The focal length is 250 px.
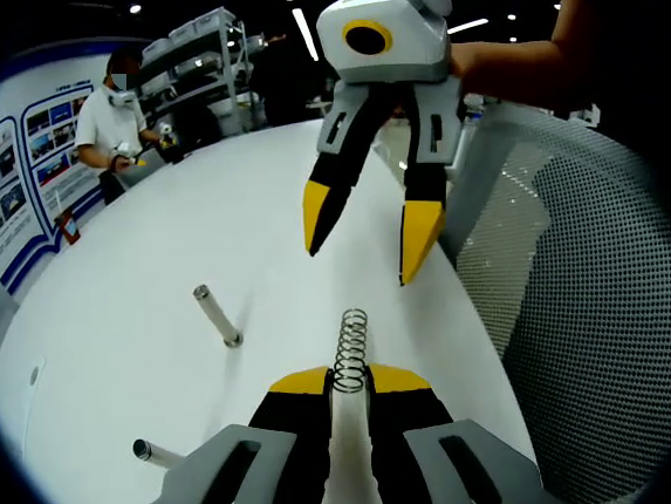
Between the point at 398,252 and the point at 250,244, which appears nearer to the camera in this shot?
the point at 398,252

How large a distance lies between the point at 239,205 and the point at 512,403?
0.44m

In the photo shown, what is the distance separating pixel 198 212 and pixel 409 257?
0.42 meters

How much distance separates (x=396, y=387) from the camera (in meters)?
0.08

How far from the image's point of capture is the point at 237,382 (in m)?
0.15

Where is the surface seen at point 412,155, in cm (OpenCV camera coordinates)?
(4.4, -5.5, 12.9)

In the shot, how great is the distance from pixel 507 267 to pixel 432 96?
0.16 metres

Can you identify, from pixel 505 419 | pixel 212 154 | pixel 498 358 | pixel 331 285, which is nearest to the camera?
pixel 505 419

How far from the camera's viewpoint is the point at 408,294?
0.657ft

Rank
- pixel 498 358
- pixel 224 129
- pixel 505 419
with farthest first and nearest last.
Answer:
pixel 224 129
pixel 498 358
pixel 505 419

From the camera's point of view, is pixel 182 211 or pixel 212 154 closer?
pixel 182 211

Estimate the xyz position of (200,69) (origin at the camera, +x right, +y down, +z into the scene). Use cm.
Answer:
(-173.1, -230.2, 216.9)

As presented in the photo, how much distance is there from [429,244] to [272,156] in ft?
2.15

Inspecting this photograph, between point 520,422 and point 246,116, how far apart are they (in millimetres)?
2476

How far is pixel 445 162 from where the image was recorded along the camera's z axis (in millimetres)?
119

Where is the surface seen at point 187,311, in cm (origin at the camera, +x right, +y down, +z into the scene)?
(-14.8, 5.9, 21.2)

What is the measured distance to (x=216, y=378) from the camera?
15.4 centimetres

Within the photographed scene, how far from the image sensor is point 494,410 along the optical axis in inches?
4.24

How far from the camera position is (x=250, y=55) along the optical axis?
2208mm

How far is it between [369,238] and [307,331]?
0.13 m

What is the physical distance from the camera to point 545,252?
0.496 ft

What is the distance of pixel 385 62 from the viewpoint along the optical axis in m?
0.11

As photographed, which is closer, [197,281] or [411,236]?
[411,236]
